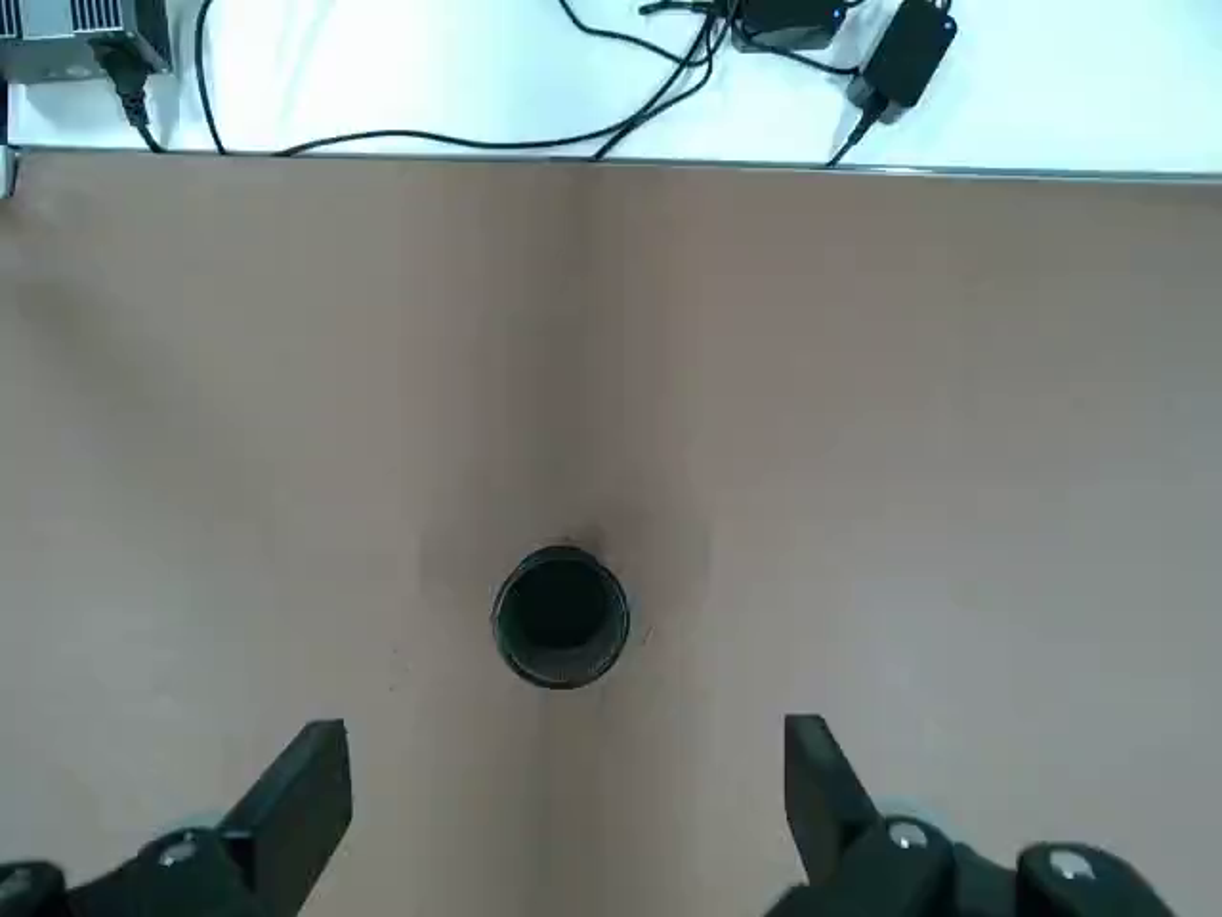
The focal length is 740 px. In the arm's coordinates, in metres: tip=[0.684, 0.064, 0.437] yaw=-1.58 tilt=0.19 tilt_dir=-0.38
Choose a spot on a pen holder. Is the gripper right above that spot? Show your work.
Pen holder: pixel (562, 616)
Where the gripper would land: (567, 568)
Offset right in the picture ≈ -0.004 m
Offset up in the picture ≈ -0.036 m
Picture right, in the arm's axes = (cos(yaw), sin(yaw)) = (cos(-1.58), sin(-1.58)) = (-0.009, -1.000)
Picture up, in the arm's axes = (-sin(yaw), cos(yaw)) = (1.000, -0.009)
Move = offset right · picture right + offset up · picture up = -0.004 · (-0.009, -1.000) + (-0.036) · (1.000, -0.009) = (-0.036, 0.004) m
New position = tip + move = (0.684, 0.064) + (-0.036, 0.004) = (0.648, 0.068) m
Length of the move = √((-0.036)² + 0.004²) = 0.036 m
Lined up (within 0.02 m)? 0.036 ≥ 0.02, so no
